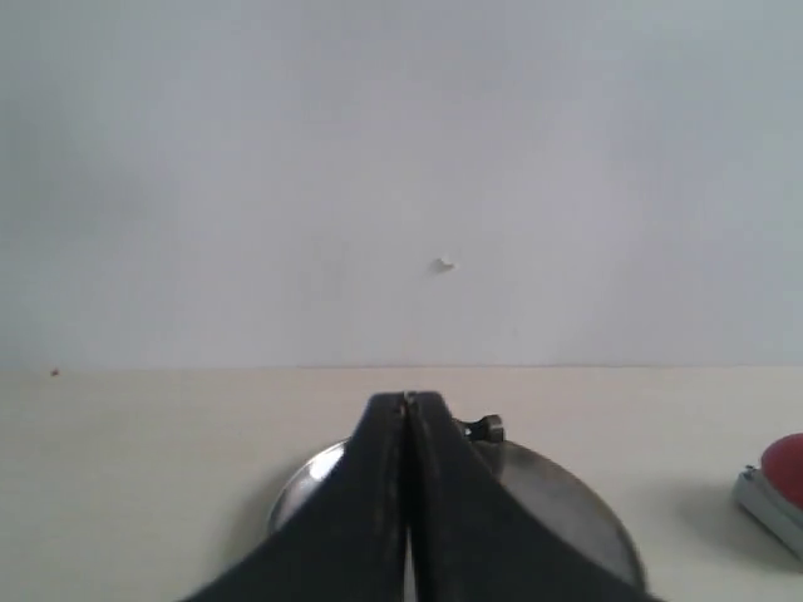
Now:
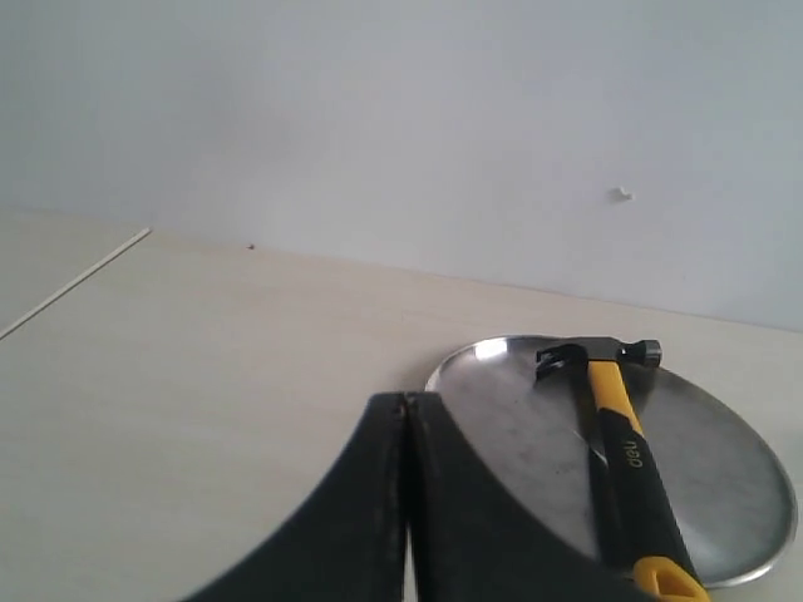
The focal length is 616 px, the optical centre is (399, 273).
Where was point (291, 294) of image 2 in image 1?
[105, 426]
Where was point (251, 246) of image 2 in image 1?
[55, 371]
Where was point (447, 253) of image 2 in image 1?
[284, 343]
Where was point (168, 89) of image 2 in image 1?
out of view
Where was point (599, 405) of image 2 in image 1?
hidden
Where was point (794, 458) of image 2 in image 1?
[639, 516]
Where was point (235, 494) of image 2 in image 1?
out of view
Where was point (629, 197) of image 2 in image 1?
[452, 266]
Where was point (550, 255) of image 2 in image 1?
[390, 329]
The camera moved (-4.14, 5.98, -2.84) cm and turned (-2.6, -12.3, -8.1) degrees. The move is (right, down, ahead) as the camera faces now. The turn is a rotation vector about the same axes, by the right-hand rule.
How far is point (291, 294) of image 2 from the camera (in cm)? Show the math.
Same point in image 1: (105, 426)
Lens distortion: small
With the camera's turn undone = (105, 426) rotated by (2.6, 12.3, 8.1) degrees = (241, 356)
Shift in y = 356 - 294 = 62 px
Pixels from centre = 356 - 273 = 83 px
Depth = (focal length * move down - pixels from centre * move ahead) / shift = (616 * 5.98 - 83 * (-2.84)) / 62 = (3683.68 - (-235.72)) / 62 = 3919.4 / 62 = 63.2 cm
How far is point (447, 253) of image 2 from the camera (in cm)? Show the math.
Same point in image 1: (284, 343)
Lens distortion: small
With the camera's turn undone = (284, 343) rotated by (2.6, 12.3, 8.1) degrees = (411, 307)
Shift in y = 307 - 253 = 54 px
Pixels from centre = 307 - 273 = 34 px
Depth = (focal length * move down - pixels from centre * move ahead) / shift = (616 * 5.98 - 34 * (-2.84)) / 54 = (3683.68 - (-96.56)) / 54 = 3780.24 / 54 = 70.0 cm
